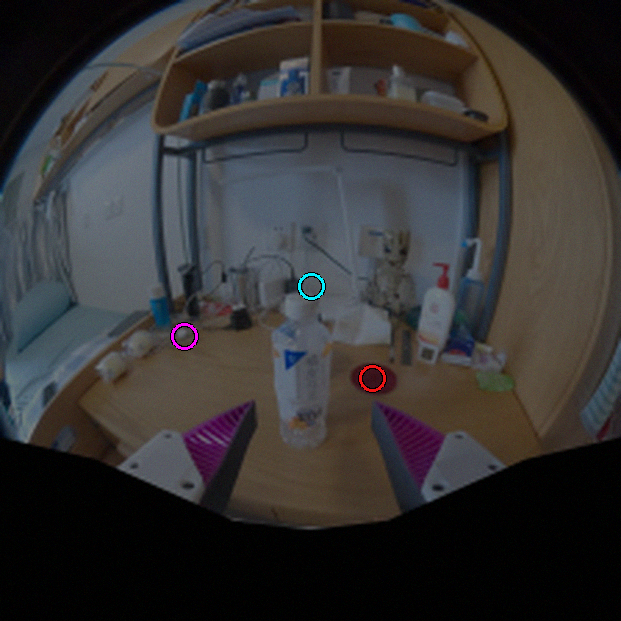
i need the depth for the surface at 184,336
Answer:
around 53 centimetres
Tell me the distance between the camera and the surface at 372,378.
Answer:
around 42 centimetres
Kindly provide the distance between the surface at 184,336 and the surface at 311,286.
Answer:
around 39 centimetres
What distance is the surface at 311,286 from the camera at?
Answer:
around 73 centimetres
